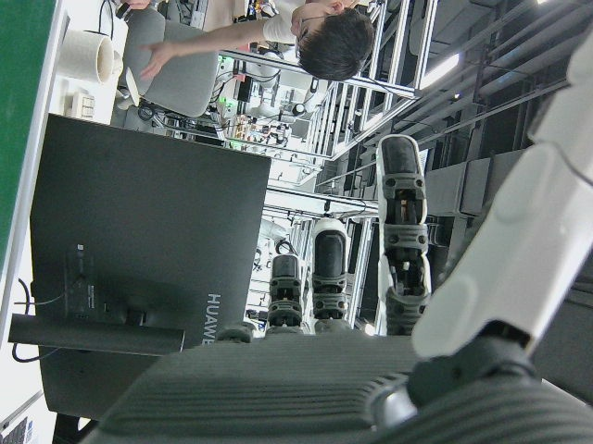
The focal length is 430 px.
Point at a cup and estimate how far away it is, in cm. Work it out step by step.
Location: (87, 55)
Edges: (82, 80), (92, 32)
Size in pixels = √((92 - 82)² + (80 - 32)²) = 49 px
True size ≈ 8.5 cm
Depth = focal length × true size / size in pixels = 430 × 8.5 / 49 = 74.6 cm
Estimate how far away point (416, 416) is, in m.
0.067
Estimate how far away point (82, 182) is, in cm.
58.1
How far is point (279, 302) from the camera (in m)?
0.204
